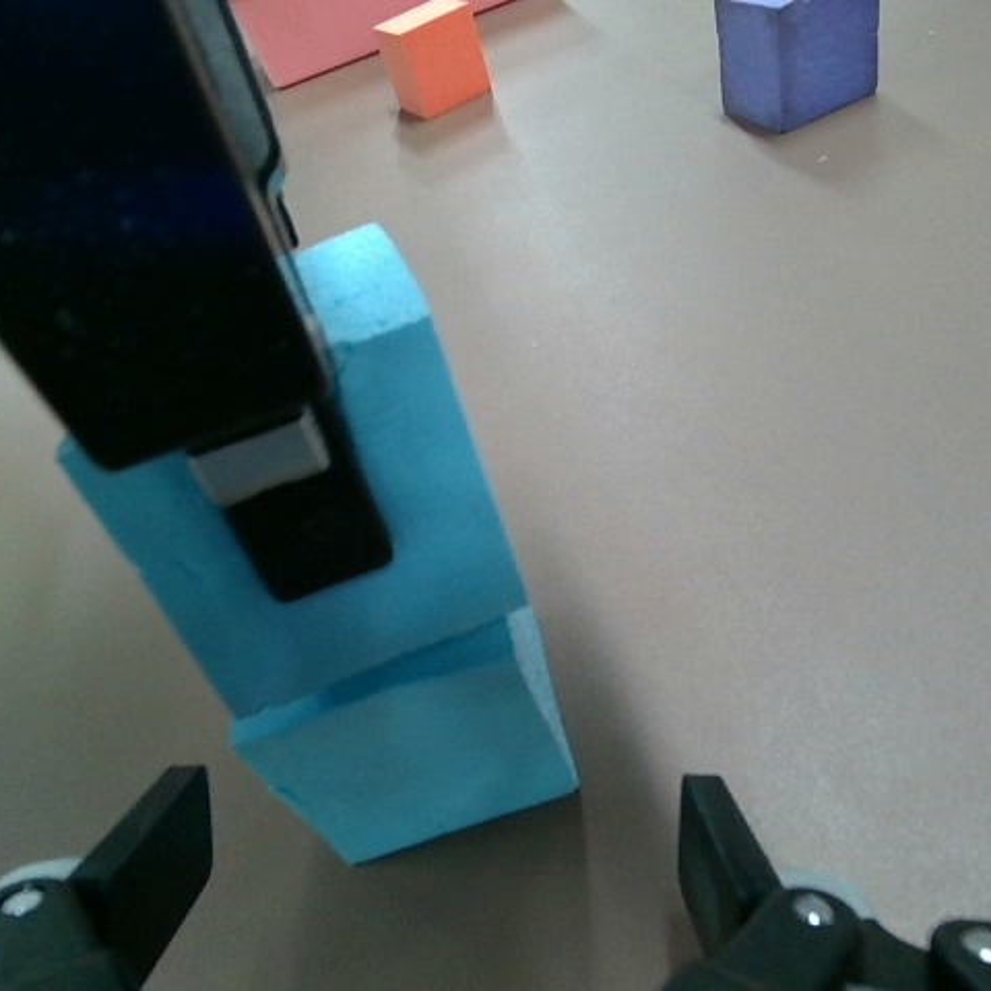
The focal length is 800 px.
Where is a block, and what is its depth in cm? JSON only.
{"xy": [800, 60], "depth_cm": 39.4}
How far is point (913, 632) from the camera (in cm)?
20.3
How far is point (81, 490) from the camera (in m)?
0.118
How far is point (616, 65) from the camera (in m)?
0.574
